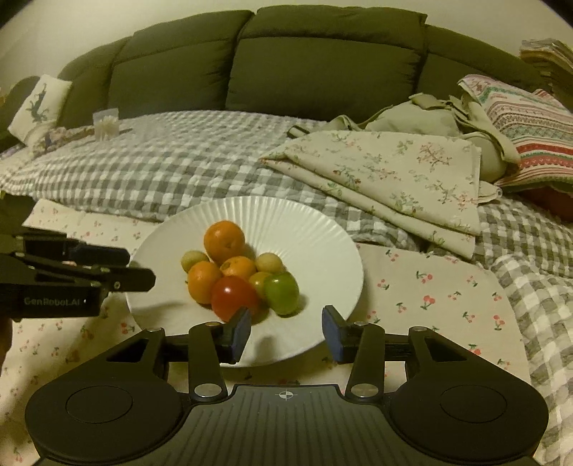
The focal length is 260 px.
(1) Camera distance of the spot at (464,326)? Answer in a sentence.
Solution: The distance from the camera to the spot at (464,326) is 19.5 cm.
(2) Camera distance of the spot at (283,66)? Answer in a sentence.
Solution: The distance from the camera to the spot at (283,66) is 65.3 cm.
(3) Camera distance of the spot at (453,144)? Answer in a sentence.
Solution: The distance from the camera to the spot at (453,144) is 34.2 cm.
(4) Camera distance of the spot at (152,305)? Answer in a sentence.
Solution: The distance from the camera to the spot at (152,305) is 19.8 cm.
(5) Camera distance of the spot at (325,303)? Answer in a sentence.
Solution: The distance from the camera to the spot at (325,303) is 21.1 cm.
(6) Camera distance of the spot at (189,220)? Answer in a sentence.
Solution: The distance from the camera to the spot at (189,220) is 28.4 cm.
